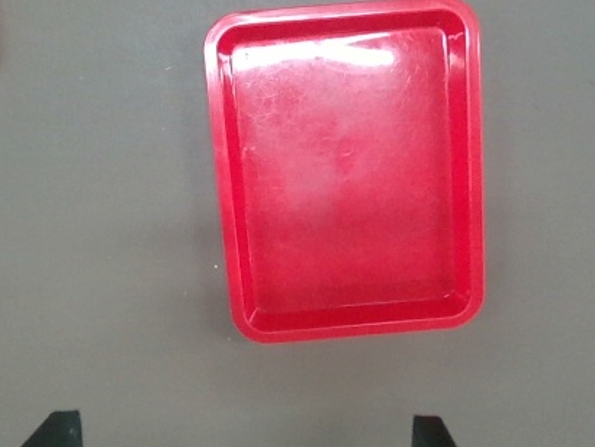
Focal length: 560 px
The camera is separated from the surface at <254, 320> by 23.4 inches.
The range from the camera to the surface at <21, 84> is 22.1 inches.
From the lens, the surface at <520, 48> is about 22.4 inches away.
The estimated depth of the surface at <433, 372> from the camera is 24.9 inches.
